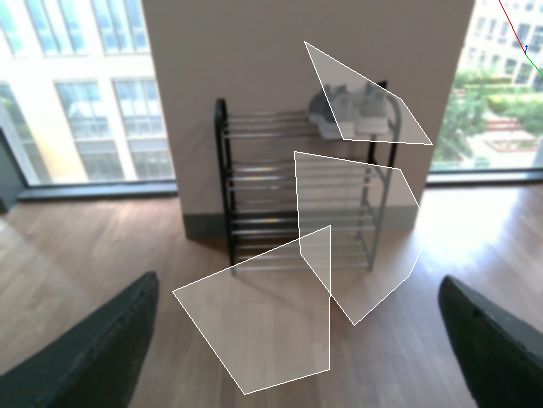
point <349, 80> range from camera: 103 cm
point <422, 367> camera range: 86 cm
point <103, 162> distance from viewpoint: 166 cm
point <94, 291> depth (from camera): 109 cm
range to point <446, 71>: 104 cm
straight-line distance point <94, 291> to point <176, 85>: 71 cm
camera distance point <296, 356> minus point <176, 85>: -15 cm
